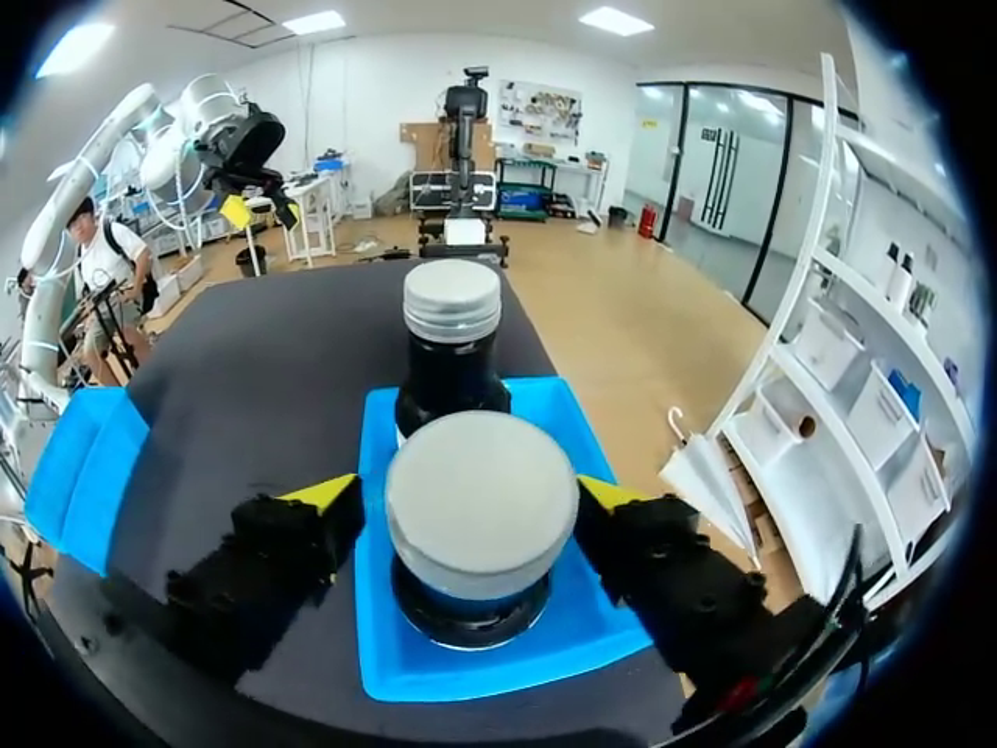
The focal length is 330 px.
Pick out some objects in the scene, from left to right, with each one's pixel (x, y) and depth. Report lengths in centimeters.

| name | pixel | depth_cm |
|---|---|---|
| white table | [317, 198] | 219.9 |
| cardboard box | [432, 141] | 309.8 |
| black jar with white lid | [452, 309] | 12.2 |
| cardboard box | [547, 151] | 357.9 |
| black trash can | [617, 217] | 371.5 |
| red fire extinguisher | [648, 217] | 351.0 |

